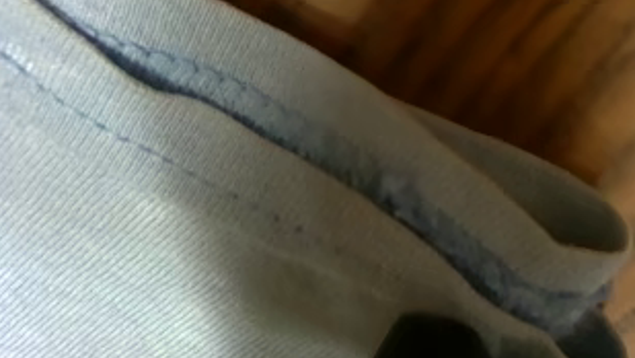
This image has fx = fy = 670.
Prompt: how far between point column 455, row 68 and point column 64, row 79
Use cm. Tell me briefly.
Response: As the crow flies, point column 455, row 68 to point column 64, row 79 is 5 centimeters.

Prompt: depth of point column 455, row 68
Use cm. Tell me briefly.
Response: From the lens, point column 455, row 68 is about 8 centimeters away.

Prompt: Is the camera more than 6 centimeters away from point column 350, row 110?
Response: Yes

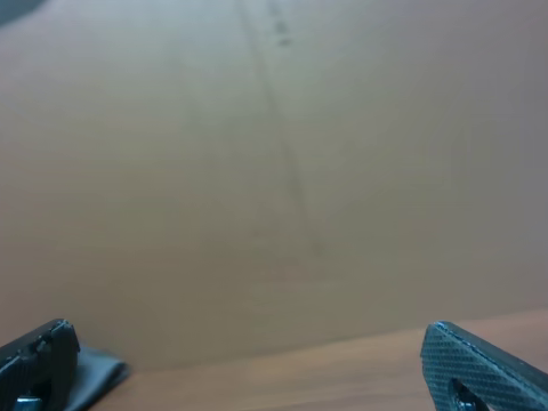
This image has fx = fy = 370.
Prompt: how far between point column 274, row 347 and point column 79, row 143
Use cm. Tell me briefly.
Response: As the crow flies, point column 274, row 347 to point column 79, row 143 is 54 centimeters.

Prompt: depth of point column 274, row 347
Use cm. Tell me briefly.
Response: From the lens, point column 274, row 347 is about 68 centimeters away.

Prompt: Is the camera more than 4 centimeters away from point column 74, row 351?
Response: Yes

